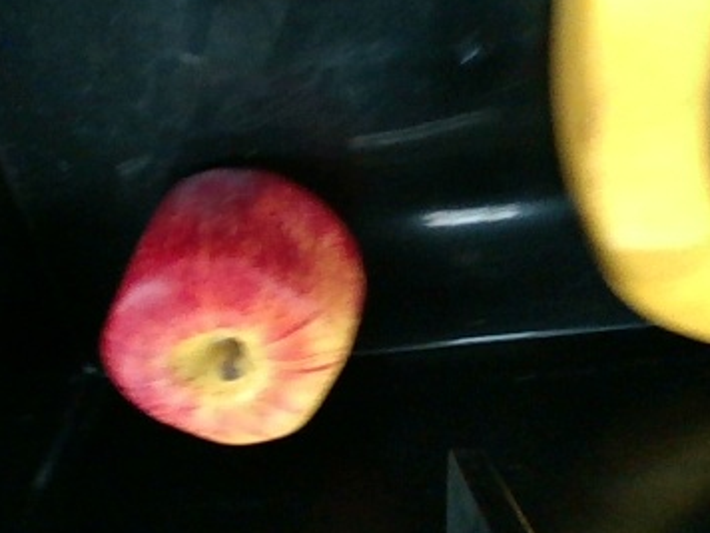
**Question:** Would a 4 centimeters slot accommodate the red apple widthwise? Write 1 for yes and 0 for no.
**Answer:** 0

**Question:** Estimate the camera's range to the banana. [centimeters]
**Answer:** 17.5 centimeters

